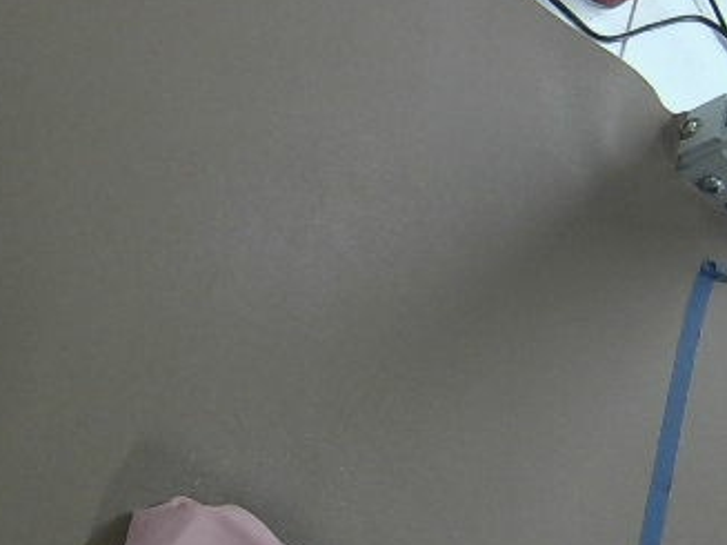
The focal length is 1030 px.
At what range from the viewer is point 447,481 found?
1.125 feet

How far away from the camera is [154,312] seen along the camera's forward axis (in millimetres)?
298

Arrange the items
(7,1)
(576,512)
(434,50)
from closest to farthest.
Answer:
(7,1), (576,512), (434,50)

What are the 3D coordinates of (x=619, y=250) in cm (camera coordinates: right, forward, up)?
(10.2, 42.8, 0.9)

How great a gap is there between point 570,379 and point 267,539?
14.4 centimetres

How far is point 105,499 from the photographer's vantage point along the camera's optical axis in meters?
0.273

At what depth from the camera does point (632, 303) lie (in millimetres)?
423

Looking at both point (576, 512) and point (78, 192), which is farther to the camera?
point (576, 512)

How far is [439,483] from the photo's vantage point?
0.341 m

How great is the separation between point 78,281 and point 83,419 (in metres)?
0.040

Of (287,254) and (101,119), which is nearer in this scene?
(101,119)

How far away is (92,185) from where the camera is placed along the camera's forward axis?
29.9 centimetres

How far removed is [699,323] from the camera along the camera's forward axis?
44.4 cm

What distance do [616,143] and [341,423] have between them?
0.195 m

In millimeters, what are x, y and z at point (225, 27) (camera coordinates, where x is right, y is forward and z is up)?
(-46, 346, 82)

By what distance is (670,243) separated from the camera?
44.8cm

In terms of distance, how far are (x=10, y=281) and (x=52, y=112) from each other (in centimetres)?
5.5

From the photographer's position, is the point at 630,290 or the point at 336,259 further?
the point at 630,290

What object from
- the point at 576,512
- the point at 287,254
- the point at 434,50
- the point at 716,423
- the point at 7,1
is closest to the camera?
the point at 7,1

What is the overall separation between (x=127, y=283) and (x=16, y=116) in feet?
0.190

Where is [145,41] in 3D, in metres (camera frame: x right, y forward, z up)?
(-0.069, 0.325, 0.074)

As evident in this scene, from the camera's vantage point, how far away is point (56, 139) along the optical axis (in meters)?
0.297

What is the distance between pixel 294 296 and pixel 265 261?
15mm
